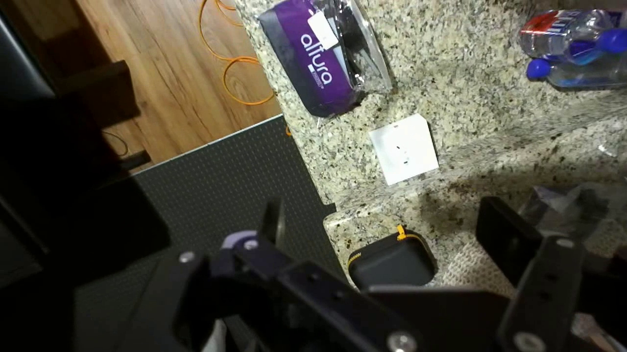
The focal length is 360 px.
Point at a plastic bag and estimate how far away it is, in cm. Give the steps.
Pixel: (319, 32)
Edge pixels: (285, 70), (372, 29)
Size in pixels = sqrt((372 - 285)**2 + (70 - 29)**2) = 96 px
Actual size ~ 15.3 cm
Depth = focal length * actual size / size in pixels = 360 * 15.3 / 96 = 57.4 cm
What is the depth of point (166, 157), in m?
1.58
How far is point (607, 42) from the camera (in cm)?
49.6
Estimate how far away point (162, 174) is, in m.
1.61
